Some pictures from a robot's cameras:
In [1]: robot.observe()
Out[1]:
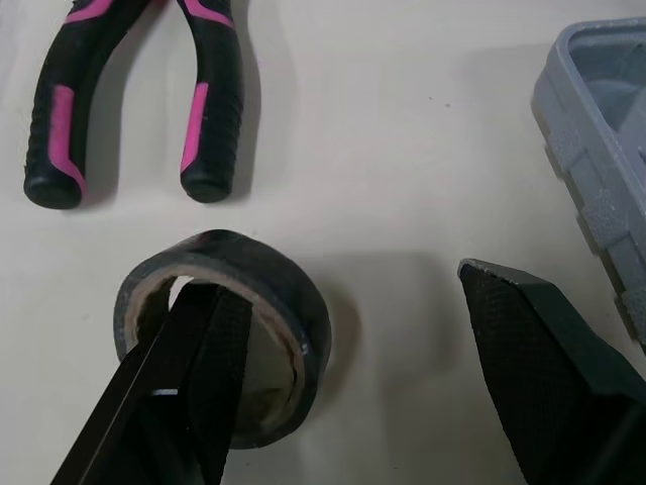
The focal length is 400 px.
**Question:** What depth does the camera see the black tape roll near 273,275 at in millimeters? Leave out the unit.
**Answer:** 75

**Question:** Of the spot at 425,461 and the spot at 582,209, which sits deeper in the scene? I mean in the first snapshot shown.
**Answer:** spot at 582,209

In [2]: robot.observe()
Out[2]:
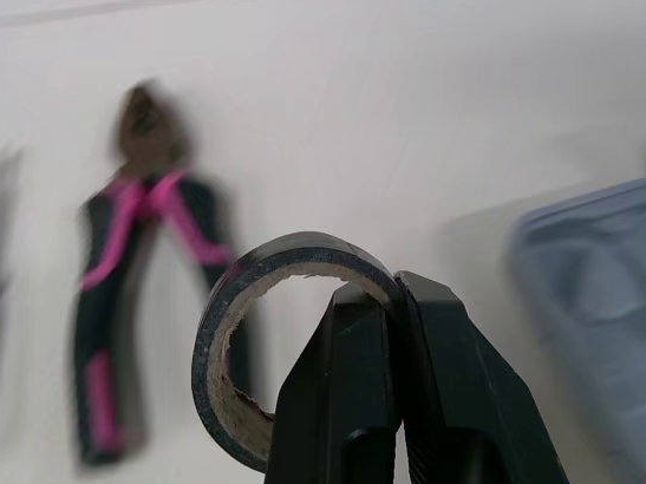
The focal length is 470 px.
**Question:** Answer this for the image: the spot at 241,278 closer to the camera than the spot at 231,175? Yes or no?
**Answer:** Yes.

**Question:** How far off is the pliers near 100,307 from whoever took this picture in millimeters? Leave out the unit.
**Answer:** 156

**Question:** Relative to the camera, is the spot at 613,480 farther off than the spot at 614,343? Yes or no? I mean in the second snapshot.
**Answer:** No.

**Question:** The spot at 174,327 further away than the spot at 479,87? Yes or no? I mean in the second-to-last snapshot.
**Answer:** No.

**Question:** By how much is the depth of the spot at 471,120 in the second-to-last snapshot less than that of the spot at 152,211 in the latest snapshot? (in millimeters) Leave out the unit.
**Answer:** 51

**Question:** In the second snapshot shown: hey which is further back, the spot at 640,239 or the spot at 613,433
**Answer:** spot at 640,239

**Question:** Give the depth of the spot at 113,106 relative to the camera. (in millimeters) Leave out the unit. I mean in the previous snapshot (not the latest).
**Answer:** 123

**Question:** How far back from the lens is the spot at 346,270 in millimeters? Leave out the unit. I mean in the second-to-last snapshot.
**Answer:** 106

